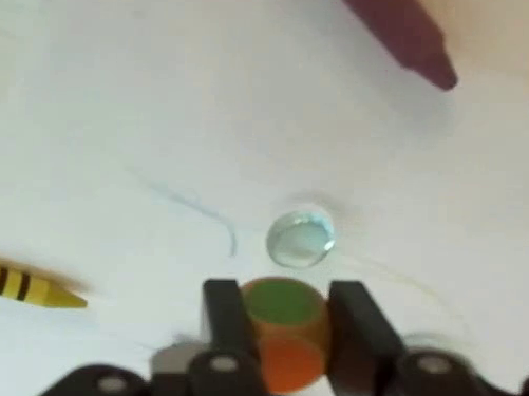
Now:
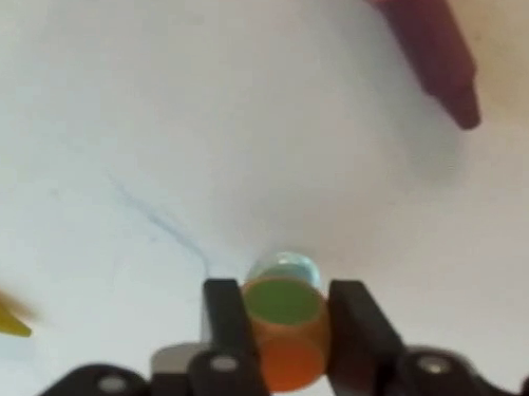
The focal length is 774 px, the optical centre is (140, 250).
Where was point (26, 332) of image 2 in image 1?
[83, 304]
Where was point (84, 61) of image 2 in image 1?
[89, 81]
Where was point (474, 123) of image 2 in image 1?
[453, 83]
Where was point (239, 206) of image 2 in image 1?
[249, 178]
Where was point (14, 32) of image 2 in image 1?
[22, 67]
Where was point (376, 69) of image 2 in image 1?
[353, 47]
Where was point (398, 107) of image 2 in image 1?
[380, 76]
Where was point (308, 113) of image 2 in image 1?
[298, 93]
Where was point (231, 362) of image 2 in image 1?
on the gripper
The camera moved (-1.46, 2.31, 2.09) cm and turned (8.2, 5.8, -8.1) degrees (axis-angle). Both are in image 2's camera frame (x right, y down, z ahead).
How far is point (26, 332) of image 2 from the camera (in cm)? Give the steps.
In image 1: (83, 304)
Lens distortion: small
Corrected for the turn = (83, 304) rotated by (-8.2, -5.8, 8.1) degrees = (-14, 404)
Shift in y = 404 − 332 = 72 px
Pixels from centre = 404 − 250 = 154 px
Depth = (focal length × move down − pixels from centre × move ahead) ÷ shift = (774 × 2.31 − 154 × 2.09) ÷ 72 = (1787.94 − 321.86) ÷ 72 = 1466.08 ÷ 72 = 20.4 cm
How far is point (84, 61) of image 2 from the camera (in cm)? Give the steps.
In image 1: (89, 81)
Lens distortion: small
Corrected for the turn = (89, 81) rotated by (-8.2, -5.8, 8.1) degrees = (28, 182)
Shift in y = 182 − 61 = 121 px
Pixels from centre = 182 − 250 = -68 px
Depth = (focal length × move down − pixels from centre × move ahead) ÷ shift = (774 × 2.31 − (-68) × 2.09) ÷ 121 = (1787.94 − (-142.12)) ÷ 121 = 1930.06 ÷ 121 = 16.0 cm
